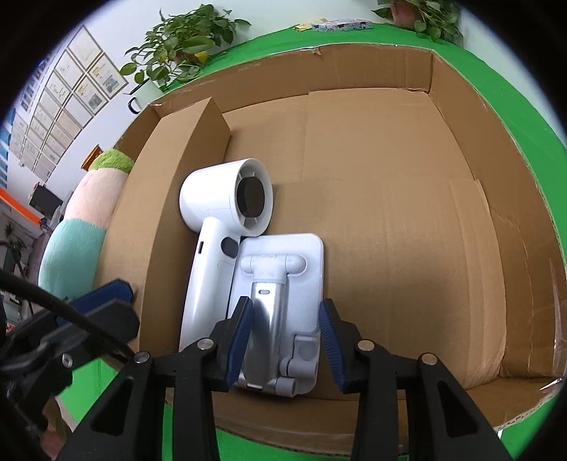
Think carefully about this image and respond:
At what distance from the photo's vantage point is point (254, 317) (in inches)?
4.64

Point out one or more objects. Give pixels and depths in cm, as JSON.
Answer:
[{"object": "white hair dryer", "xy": [216, 245], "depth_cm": 13.6}, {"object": "open cardboard box", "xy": [390, 117], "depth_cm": 19.6}, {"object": "white folding phone stand", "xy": [284, 284], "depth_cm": 12.8}]

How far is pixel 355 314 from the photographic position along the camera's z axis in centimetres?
13.4

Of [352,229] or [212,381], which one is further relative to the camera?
[352,229]

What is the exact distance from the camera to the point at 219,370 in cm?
6.5

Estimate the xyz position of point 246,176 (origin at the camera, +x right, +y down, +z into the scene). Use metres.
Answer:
(-0.026, -0.045, 0.141)

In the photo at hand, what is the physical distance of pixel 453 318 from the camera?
0.110 m

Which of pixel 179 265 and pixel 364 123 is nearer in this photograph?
pixel 179 265

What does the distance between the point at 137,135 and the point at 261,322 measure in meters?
0.364

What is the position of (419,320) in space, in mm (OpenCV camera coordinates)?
(89, 51, 119)

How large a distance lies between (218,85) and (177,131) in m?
0.147

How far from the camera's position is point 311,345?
115 millimetres

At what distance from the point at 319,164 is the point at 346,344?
165 millimetres

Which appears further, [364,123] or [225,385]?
[364,123]

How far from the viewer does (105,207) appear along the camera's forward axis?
15.2 cm

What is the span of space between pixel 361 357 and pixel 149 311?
0.121m

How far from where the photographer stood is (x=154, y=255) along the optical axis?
0.125 m

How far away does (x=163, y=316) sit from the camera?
4.80 inches
